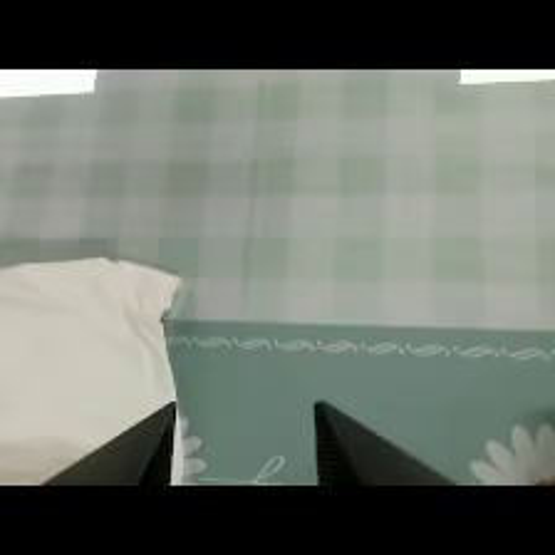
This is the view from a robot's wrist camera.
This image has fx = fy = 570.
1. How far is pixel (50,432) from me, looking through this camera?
0.478m
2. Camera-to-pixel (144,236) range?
0.546m
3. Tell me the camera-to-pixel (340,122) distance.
0.534m
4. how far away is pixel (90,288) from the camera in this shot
0.514m
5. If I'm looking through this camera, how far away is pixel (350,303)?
0.489m
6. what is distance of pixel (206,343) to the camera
0.503m
